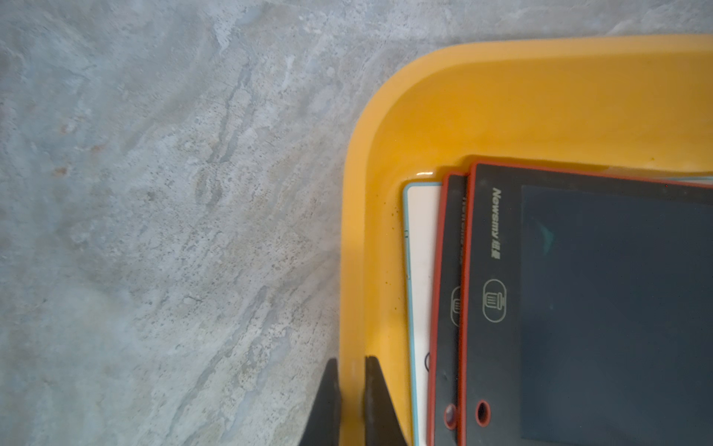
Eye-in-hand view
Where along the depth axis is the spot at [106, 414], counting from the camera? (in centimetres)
14.1 cm
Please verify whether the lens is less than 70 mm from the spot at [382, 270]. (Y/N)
N
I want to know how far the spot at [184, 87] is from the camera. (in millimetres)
166 mm
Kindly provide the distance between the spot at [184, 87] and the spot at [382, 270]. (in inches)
6.8 in
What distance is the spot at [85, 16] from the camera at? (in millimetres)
174 mm
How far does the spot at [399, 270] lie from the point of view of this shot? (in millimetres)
148 mm
